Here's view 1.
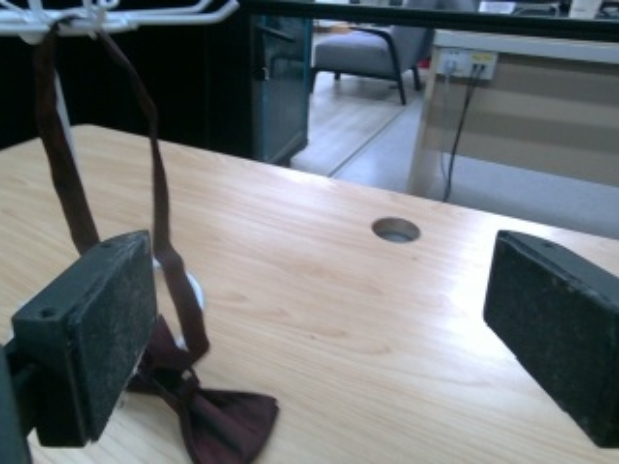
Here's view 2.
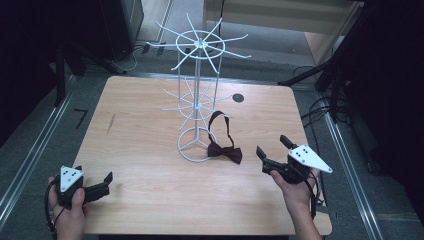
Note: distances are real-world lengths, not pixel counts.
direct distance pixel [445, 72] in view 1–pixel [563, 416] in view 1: 1308 millimeters.
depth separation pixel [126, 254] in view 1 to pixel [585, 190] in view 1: 2020 millimeters.
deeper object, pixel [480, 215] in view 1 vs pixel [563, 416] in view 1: Pixel [480, 215] in view 1.
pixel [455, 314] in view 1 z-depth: 334 millimeters.
